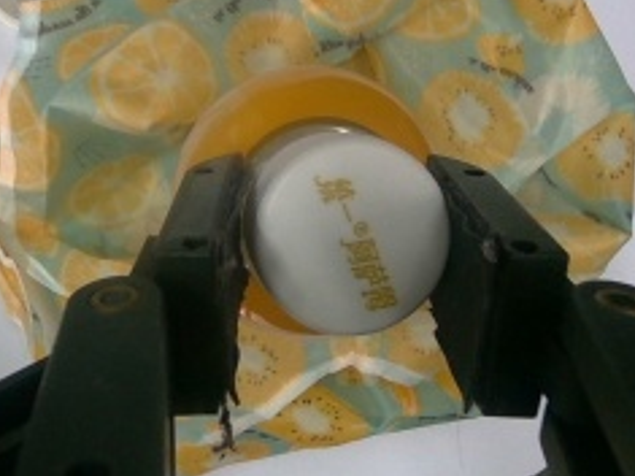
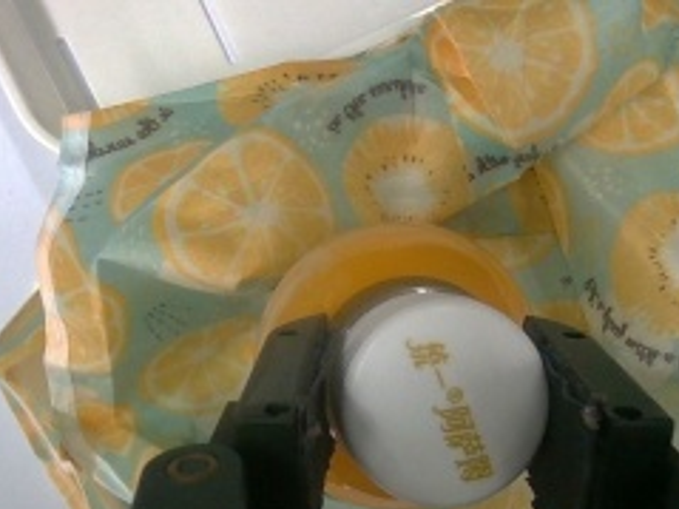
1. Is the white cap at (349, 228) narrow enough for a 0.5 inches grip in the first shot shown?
No.
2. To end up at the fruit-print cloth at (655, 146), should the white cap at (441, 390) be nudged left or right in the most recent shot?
Right.
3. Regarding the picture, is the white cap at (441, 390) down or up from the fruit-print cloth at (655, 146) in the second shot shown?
Down.
